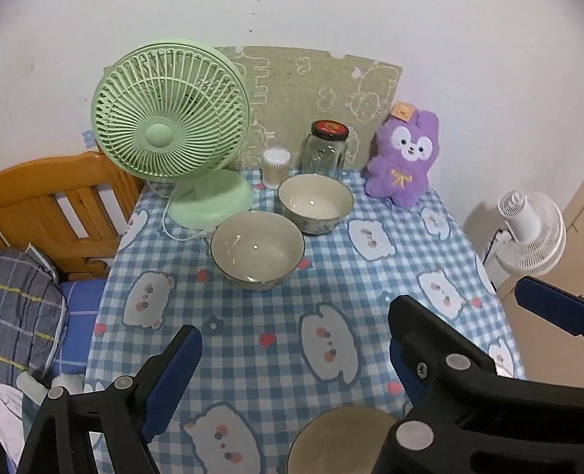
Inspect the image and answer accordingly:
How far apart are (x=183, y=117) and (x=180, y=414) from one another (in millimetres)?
350

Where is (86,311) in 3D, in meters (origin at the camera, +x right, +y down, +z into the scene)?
(-0.613, 0.209, 0.597)

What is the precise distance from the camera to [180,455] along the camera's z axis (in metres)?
0.212

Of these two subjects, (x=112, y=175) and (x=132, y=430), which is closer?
(x=132, y=430)

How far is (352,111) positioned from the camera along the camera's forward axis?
509 mm

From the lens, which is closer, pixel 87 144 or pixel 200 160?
pixel 200 160

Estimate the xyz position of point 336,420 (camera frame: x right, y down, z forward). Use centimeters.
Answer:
(4.3, 17.6, 21.0)

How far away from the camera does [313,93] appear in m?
0.475

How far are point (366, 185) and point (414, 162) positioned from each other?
4.78 inches

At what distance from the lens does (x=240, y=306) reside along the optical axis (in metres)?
0.363

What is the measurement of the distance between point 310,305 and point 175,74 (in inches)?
13.65

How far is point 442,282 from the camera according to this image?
1.383 feet

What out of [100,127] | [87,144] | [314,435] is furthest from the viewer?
[87,144]

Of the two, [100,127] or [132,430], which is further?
[100,127]

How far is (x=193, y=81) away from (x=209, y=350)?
1.070 ft

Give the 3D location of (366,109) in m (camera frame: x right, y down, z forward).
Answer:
(0.156, -0.273, 0.507)

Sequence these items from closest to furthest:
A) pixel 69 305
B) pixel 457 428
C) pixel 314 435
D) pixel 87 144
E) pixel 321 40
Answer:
pixel 457 428, pixel 314 435, pixel 321 40, pixel 87 144, pixel 69 305

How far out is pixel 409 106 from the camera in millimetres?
476

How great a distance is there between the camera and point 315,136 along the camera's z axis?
0.464m

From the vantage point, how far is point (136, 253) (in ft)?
1.329

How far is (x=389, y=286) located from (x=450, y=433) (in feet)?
1.291

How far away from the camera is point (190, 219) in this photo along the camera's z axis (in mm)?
456

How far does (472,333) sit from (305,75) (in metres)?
0.553
